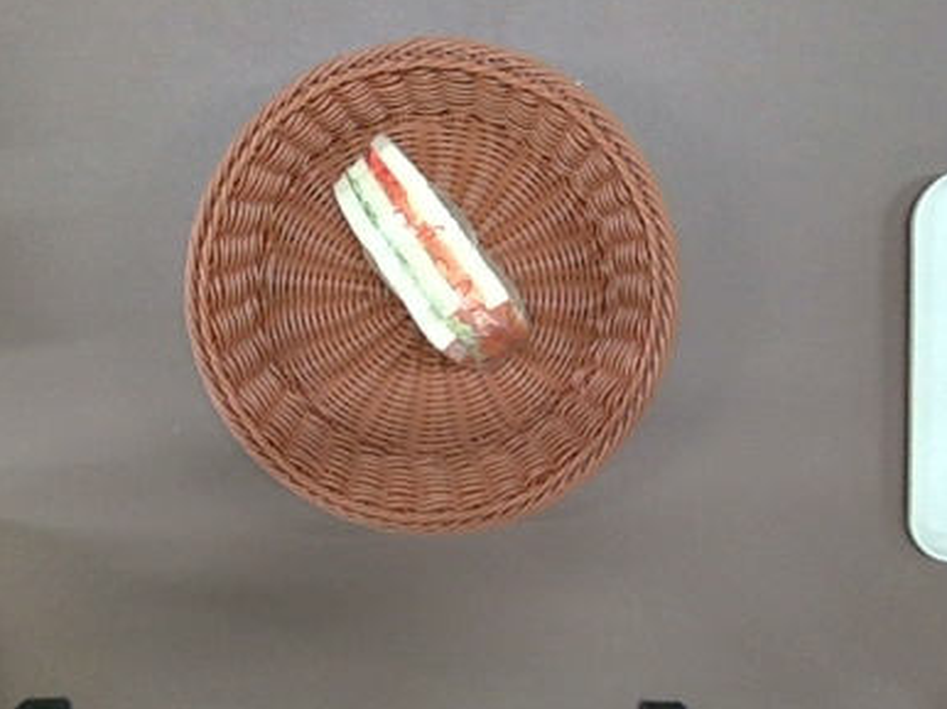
From the viewpoint of this photo, the round reddish-brown basket at column 278, row 371 is sixty-two centimetres away.
Measured across, the round reddish-brown basket at column 278, row 371 comes to twenty-nine centimetres.
The breadth of the sandwich at column 428, row 249 is about five centimetres.
